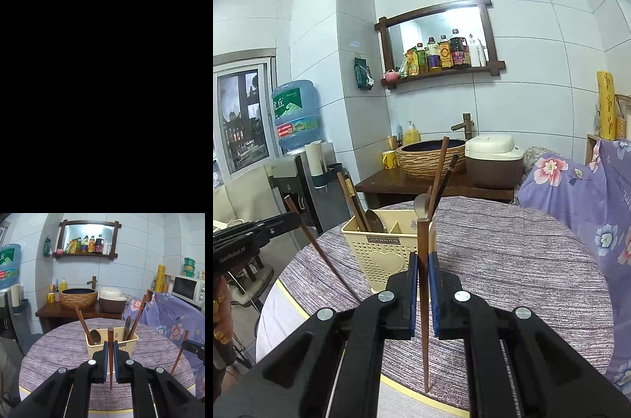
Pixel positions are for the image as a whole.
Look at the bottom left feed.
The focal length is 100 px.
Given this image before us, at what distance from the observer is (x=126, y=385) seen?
25.0 centimetres

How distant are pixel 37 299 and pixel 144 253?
1.375 metres

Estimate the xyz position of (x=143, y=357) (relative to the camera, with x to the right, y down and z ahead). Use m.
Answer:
(0.177, 0.184, 0.371)

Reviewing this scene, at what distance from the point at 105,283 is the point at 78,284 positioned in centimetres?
32.3

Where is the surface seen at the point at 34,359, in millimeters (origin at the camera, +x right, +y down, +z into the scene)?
(-293, 177, 302)

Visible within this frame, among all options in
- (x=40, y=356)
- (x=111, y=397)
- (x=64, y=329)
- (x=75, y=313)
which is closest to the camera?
(x=111, y=397)

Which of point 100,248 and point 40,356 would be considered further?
point 100,248

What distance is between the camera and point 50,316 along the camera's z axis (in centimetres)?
75.7

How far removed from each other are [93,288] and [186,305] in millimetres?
981

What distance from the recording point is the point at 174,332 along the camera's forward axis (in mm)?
664

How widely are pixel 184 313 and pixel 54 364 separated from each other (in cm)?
94.6

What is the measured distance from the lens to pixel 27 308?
2.483 ft

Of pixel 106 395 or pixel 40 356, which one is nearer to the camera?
pixel 106 395

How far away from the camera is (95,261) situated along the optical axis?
1.027 m

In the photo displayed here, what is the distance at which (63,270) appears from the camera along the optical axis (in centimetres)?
102.3

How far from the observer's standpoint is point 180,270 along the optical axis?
2.477 ft

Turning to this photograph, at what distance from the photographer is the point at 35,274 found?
2.157ft

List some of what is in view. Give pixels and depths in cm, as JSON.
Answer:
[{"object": "cream basket", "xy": [126, 347], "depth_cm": 25.2}, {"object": "round table", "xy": [60, 347], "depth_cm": 39.9}]
